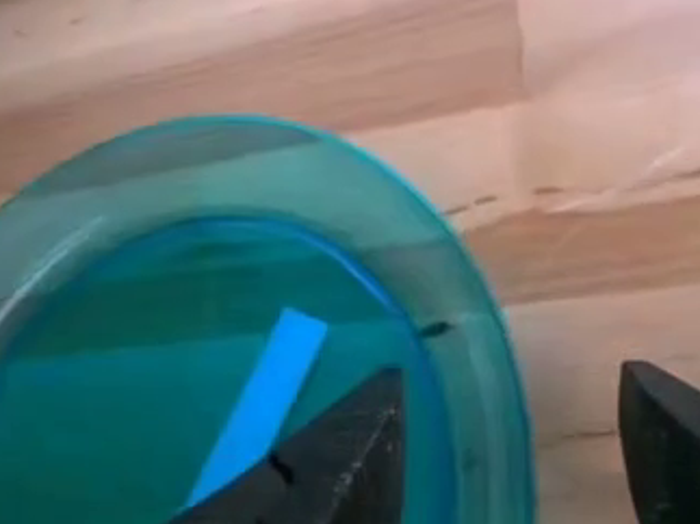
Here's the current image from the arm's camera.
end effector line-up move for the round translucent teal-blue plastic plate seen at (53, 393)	left by 10 cm, then down by 3 cm
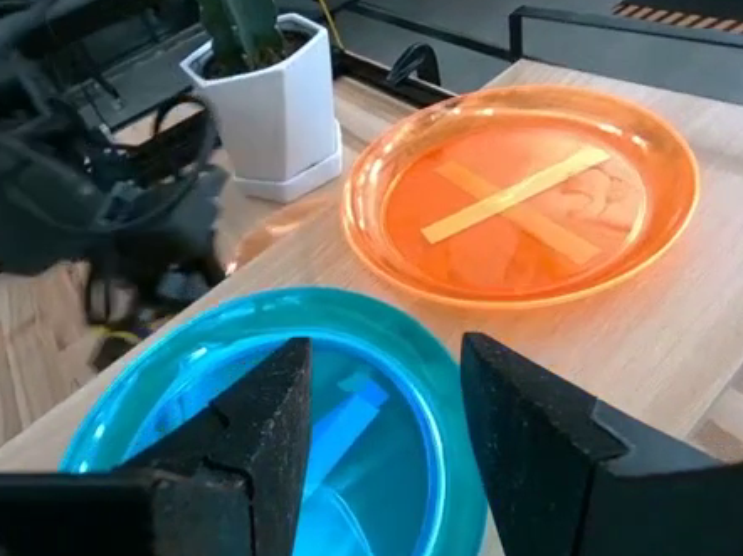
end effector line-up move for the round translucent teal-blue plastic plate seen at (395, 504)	right by 1 cm, then down by 7 cm
